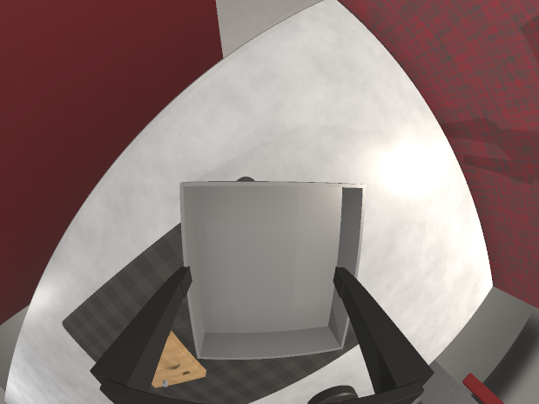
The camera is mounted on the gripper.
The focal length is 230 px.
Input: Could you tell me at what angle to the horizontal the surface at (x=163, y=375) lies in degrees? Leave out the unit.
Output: 1
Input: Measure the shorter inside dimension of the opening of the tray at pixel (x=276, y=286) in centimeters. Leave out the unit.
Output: 15.3
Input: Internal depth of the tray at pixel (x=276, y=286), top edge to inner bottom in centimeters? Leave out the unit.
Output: 4.4
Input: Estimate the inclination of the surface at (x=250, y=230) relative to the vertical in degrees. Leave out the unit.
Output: 90
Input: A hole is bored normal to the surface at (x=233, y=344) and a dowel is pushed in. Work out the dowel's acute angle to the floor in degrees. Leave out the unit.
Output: 0
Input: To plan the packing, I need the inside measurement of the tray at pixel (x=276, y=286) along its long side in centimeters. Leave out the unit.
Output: 17.4
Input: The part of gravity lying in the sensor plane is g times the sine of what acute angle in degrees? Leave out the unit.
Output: 9
